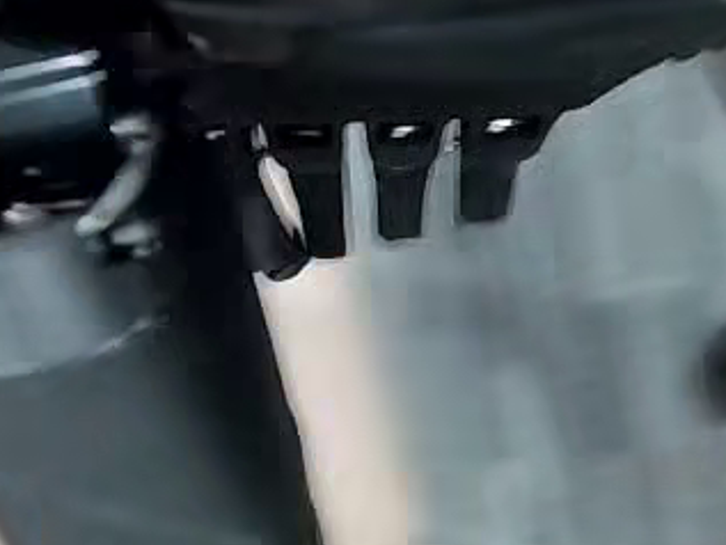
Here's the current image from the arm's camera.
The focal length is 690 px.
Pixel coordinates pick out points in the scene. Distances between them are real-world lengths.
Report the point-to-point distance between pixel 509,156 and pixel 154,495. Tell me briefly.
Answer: distance from pixel 509,156 to pixel 154,495 is roughly 3 inches
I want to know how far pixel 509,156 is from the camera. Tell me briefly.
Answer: The scene depth at pixel 509,156 is 5 inches.
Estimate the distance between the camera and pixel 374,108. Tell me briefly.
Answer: The depth of pixel 374,108 is 3 inches.
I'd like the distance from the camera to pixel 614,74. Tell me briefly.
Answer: In camera coordinates, pixel 614,74 has a depth of 3 inches.
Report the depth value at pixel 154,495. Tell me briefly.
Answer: In camera coordinates, pixel 154,495 has a depth of 3 inches.
